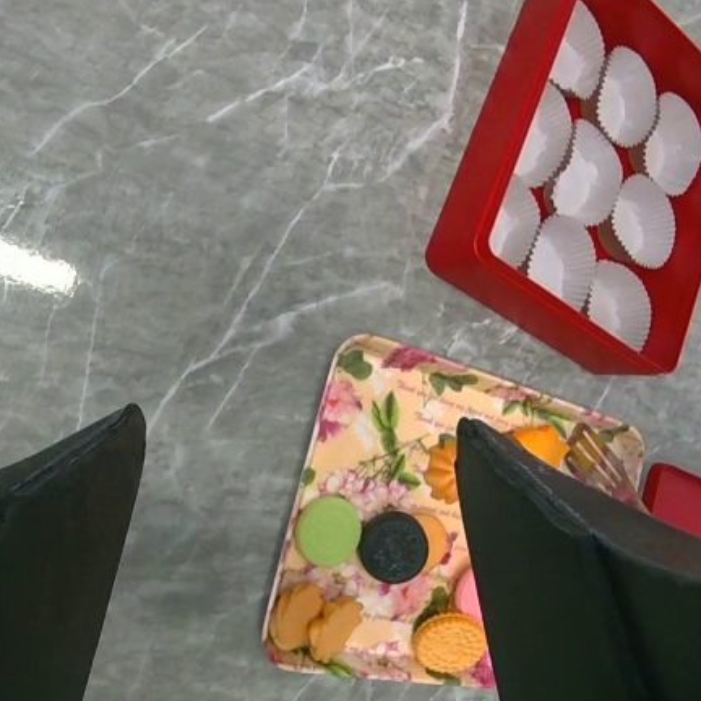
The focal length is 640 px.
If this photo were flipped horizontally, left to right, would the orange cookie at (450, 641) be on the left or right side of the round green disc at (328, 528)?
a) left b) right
a)
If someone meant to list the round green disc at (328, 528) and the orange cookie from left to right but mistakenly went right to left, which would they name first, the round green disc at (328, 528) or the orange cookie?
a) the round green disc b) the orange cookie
b)
